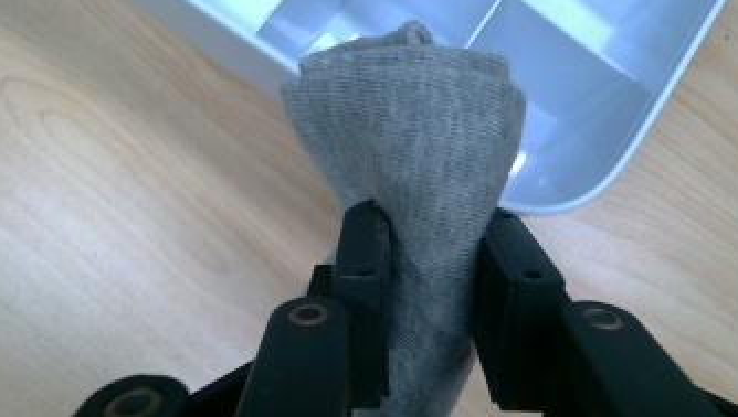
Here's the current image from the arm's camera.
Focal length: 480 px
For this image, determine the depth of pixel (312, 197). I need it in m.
0.216 m.

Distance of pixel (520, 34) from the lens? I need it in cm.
19.0 cm.

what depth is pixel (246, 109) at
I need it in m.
0.218 m.

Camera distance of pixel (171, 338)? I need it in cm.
20.4 cm.

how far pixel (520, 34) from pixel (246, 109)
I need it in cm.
12.1 cm.

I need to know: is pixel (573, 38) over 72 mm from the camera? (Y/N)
Y.

